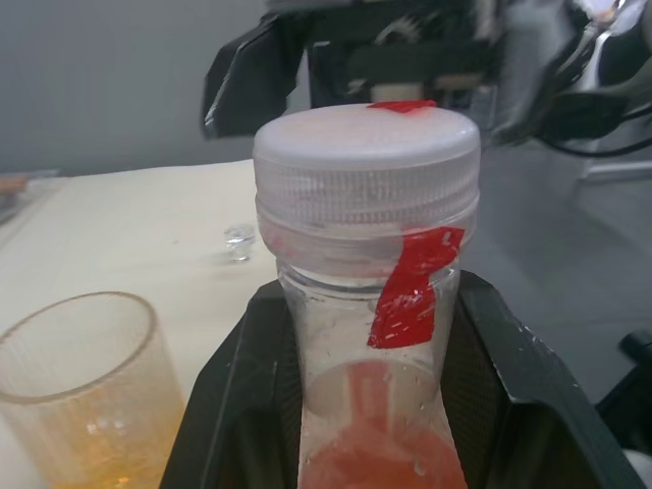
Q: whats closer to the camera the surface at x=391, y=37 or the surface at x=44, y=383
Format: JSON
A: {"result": "surface at x=391, y=37"}
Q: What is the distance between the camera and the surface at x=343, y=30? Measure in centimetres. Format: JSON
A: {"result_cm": 13.2}
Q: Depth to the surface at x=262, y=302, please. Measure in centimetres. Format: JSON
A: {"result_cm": 7.4}
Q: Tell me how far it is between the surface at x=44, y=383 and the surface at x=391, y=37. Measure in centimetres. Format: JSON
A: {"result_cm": 20.3}
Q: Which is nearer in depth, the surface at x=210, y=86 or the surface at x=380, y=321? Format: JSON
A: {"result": "surface at x=380, y=321"}
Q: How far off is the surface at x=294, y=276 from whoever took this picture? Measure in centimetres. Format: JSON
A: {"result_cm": 6.5}
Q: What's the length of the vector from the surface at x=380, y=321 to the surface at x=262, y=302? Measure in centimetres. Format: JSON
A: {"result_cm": 2.3}
